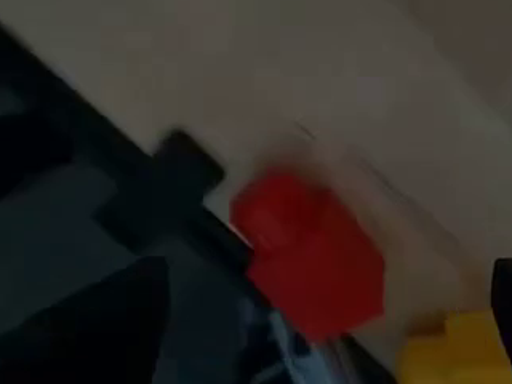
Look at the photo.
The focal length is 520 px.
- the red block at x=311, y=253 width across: 4 centimeters
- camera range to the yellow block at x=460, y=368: 19 centimeters
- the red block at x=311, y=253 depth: 17 centimeters
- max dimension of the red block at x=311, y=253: 6 centimeters
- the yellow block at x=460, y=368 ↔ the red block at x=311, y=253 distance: 7 centimeters
